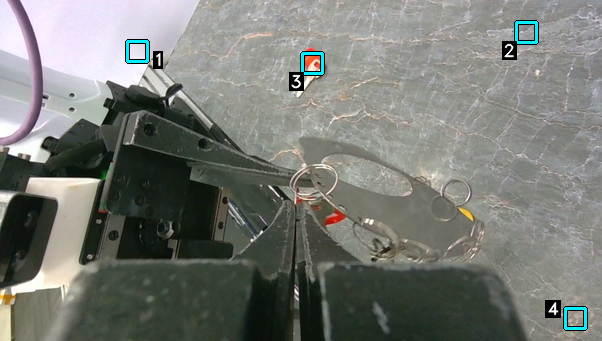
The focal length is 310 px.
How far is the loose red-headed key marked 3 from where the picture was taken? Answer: Roughly 390 mm.
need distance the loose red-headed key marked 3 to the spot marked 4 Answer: Roughly 343 mm.
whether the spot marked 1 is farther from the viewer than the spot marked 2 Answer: Yes.
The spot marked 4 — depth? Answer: Roughly 200 mm.
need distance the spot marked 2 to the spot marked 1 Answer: Roughly 735 mm.
